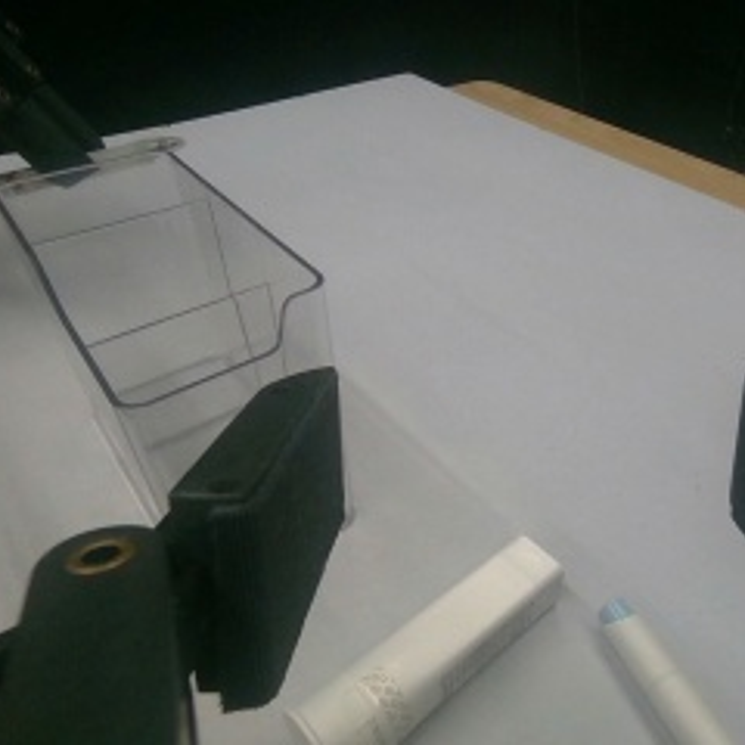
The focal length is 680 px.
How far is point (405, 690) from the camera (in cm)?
17.8
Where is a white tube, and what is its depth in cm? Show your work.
Pixel: (429, 644)
Edge pixels: (406, 620), (459, 690)
Size in the image = √((459 − 406)² + (690 − 620)²) = 88 px
Real size ≈ 2.4 cm
Depth = focal length × real size ÷ size in the image = 680 × 2.4 ÷ 88 = 18.5 cm
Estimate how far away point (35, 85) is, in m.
0.333
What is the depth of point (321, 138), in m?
0.554
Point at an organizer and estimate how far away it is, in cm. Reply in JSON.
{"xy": [166, 293], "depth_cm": 25.4}
